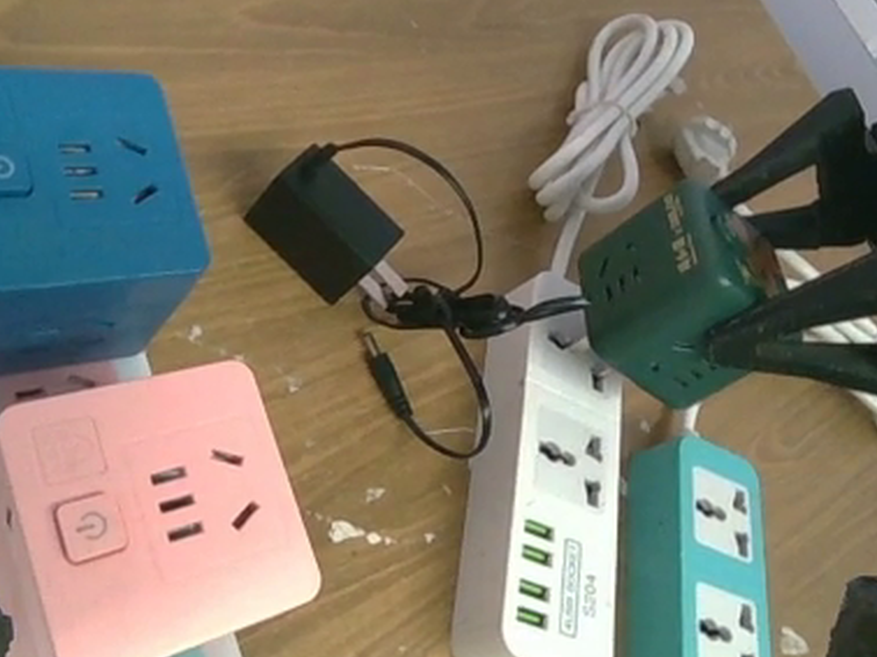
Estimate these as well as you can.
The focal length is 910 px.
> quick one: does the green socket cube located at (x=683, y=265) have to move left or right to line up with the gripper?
Left.
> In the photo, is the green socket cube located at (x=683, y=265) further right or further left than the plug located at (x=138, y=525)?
Right.
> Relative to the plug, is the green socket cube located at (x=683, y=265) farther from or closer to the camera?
Farther.
